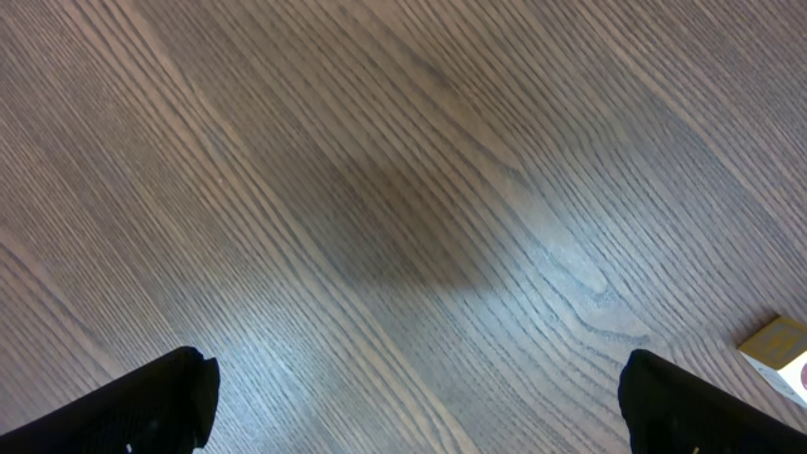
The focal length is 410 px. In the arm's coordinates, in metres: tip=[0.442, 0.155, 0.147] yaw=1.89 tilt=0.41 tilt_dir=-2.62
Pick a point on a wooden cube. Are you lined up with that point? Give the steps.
Wooden cube: pixel (774, 351)
Spot straight below the gripper: (426, 269)
Gap right in the picture: about 0.181 m
Gap up in the picture: about -0.035 m
Picture right, in the arm's axes = (cos(yaw), sin(yaw)) = (cos(1.89), sin(1.89)) = (-0.314, 0.949)
Picture up, in the arm's axes = (-sin(yaw), cos(yaw)) = (-0.949, -0.314)
Move = gap right * picture right + gap up * picture up = 0.181 * (-0.314, 0.949) + (-0.035) * (-0.949, -0.314) = (-0.024, 0.183) m
Goal = tip + move = (0.442, 0.155) + (-0.024, 0.183) = (0.418, 0.338) m
Length of the move = sqrt((-0.024)^2 + 0.183^2) = 0.185 m
Lined up (within 0.02 m)? 0.185 >= 0.02, so no
